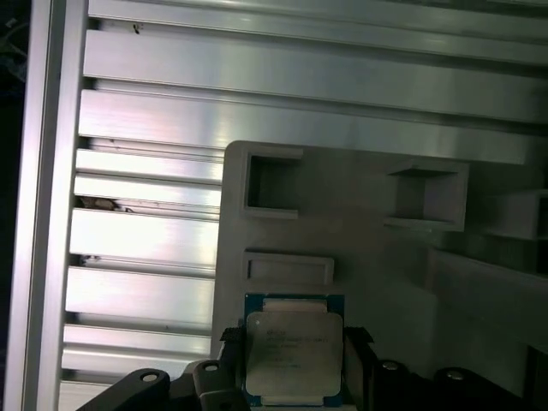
**Question:** Please report the distance between the lens and the cpu at (294, 349).
**Answer:** 14.4 cm

**Question:** Looking at this photo, what's the depth of the grey fixture plate at (385, 266)?
**Answer:** 22.6 cm

**Question:** Tell me the distance from the viewpoint to the point at (128, 143).
**Answer:** 22.7 cm

**Question:** Can you tell me whether the point at (519, 290) or the point at (515, 78) is closer to the camera?
**Answer:** the point at (519, 290)

**Question:** Which of the point at (512, 226) and the point at (305, 306) is at the front, depth-wise?
**Answer:** the point at (305, 306)

